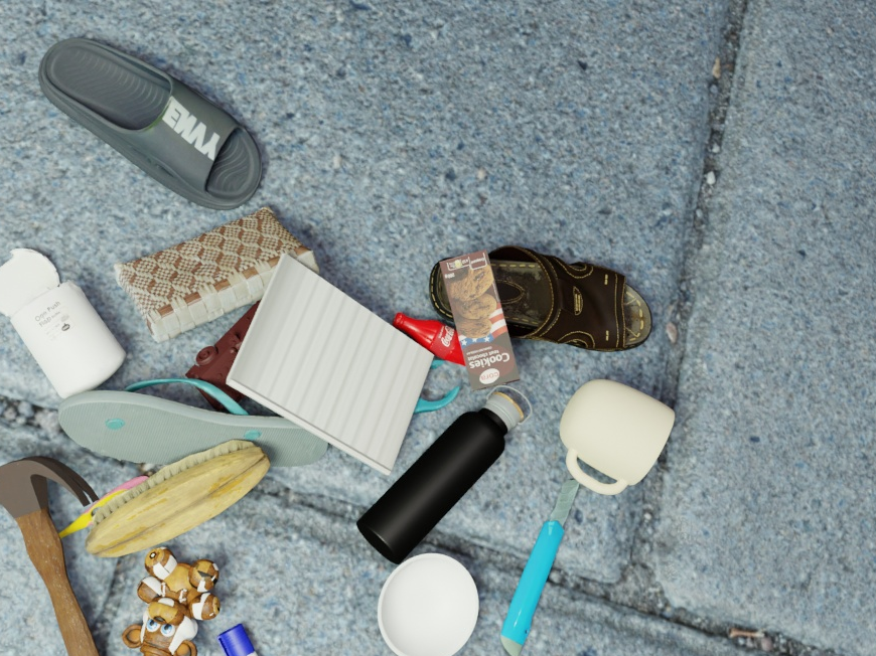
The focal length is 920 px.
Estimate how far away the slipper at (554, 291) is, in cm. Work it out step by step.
Edge pixels: (430, 272), (652, 326)
True size across the view ≈ 25.5 cm
Apparent size = √((652 - 430)² + (326 - 272)²) = 228 px
Distance from the camera = focal length × true size / apparent size = 920 × 25.5 / 228 = 102.9 cm
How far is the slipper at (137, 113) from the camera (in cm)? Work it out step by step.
Edge pixels: (46, 51), (255, 190)
True size across the view ≈ 26.6 cm
Apparent size = √((255 - 46)² + (190 - 51)²) = 251 px
Distance from the camera = focal length × true size / apparent size = 920 × 26.6 / 251 = 97.5 cm
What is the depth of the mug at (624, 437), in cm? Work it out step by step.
Edge pixels: (634, 388), (584, 487)
True size across the view ≈ 12.0 cm
Apparent size = √((634 - 584)² + (487 - 388)²) = 111 px
Distance from the camera = focal length × true size / apparent size = 920 × 12.0 / 111 = 99.5 cm
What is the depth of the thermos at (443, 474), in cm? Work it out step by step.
Edge pixels: (522, 395), (373, 547)
True size across the view ≈ 22.5 cm
Apparent size = √((522 - 373)² + (547 - 395)²) = 213 px
Distance from the camera = focal length × true size / apparent size = 920 × 22.5 / 213 = 97.2 cm
